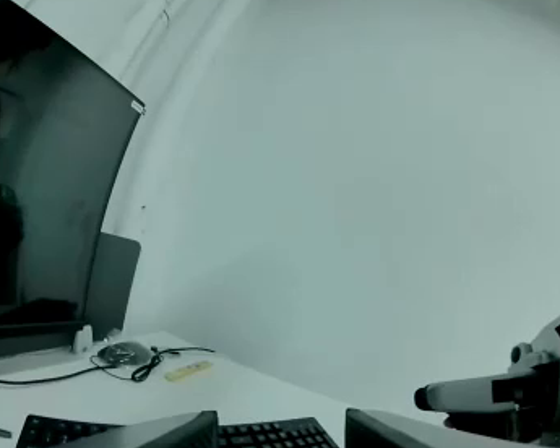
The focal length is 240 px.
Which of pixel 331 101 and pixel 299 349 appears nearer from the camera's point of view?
pixel 299 349

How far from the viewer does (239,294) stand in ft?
2.208

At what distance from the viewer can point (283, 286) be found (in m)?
0.644

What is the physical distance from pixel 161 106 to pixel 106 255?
0.441m

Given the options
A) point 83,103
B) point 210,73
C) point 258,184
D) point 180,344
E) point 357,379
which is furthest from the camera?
point 210,73

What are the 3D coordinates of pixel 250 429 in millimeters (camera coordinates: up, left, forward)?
(-297, 44, 275)

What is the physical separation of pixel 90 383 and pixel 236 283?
1.470 feet

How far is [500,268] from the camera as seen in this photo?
507mm

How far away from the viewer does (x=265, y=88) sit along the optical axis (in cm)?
84.5

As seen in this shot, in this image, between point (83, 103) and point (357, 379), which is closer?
point (83, 103)

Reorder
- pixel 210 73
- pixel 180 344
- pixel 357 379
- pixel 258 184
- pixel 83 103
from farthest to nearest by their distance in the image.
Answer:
pixel 210 73 > pixel 258 184 > pixel 180 344 > pixel 357 379 > pixel 83 103

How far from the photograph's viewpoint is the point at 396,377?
49.8 centimetres

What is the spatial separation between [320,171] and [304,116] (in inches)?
7.95

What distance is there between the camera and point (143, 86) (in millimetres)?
607

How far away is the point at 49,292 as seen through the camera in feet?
0.829

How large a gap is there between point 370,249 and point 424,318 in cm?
22.3

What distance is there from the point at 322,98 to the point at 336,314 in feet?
2.141

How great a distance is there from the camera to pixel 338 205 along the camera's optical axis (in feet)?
2.171

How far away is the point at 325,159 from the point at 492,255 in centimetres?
51.8

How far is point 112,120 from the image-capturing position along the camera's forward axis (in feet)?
1.062

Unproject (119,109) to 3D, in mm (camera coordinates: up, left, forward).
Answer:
(181, 232, 330)

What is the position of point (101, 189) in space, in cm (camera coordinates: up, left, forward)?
(6.3, 25.9, 32.4)

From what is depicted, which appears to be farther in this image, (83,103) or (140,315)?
(140,315)
